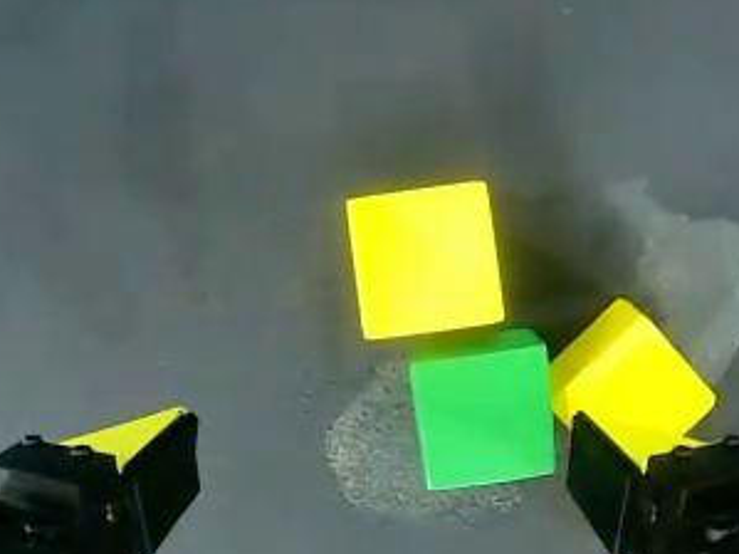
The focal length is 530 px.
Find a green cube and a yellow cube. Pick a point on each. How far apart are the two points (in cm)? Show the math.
Green cube: at (480, 389), depth ≈ 10.1 cm
Yellow cube: at (426, 265), depth ≈ 10.4 cm
Offset in the image plane ≈ 2.7 cm
Depth offset = 10.4 − 10.1 = 0.3 cm
Distance = √(offset in the image plane² + depth offset²) = √(2.7² + 0.3²) = 2.7 cm
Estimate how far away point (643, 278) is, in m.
0.127
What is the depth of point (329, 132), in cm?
13.5
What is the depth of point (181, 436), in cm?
9.6
